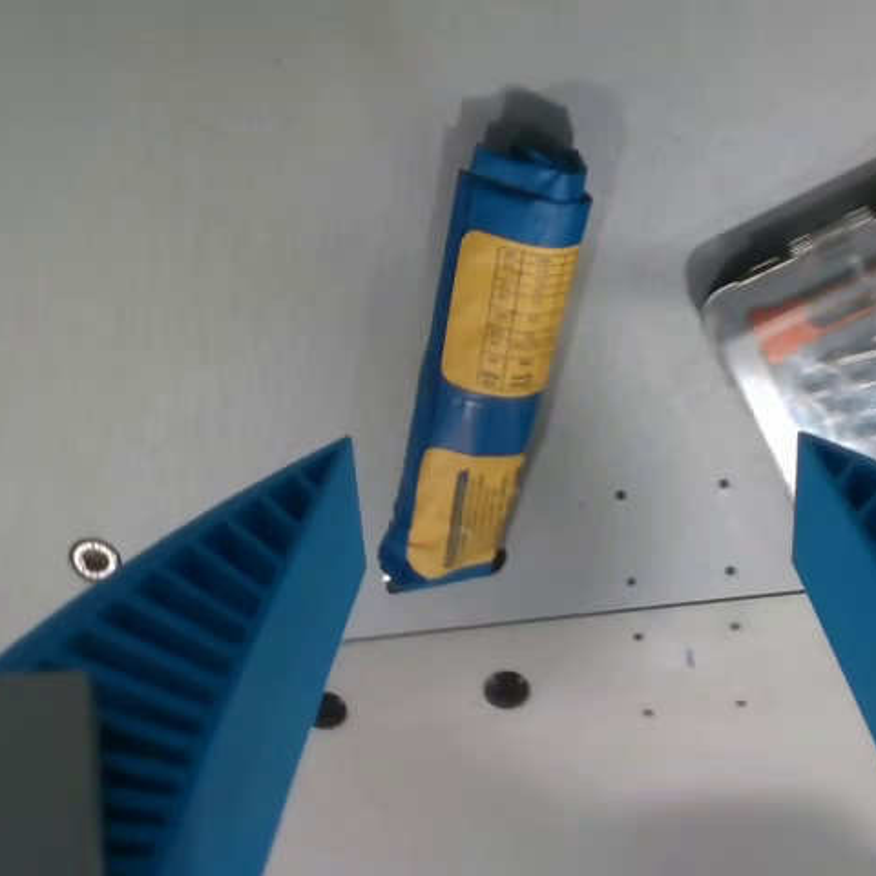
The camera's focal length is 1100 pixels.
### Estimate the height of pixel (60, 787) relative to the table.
27.1 centimetres

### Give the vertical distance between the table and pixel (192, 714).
25.6 centimetres

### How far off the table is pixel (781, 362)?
2.0 centimetres

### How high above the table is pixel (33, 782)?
27.0 centimetres

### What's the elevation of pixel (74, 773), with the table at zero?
27.0 centimetres

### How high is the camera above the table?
33.7 centimetres

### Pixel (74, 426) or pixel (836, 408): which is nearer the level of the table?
Pixel (74, 426)

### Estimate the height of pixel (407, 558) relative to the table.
2.8 centimetres

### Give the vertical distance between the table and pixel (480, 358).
3.2 centimetres

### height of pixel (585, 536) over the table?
0.0 centimetres

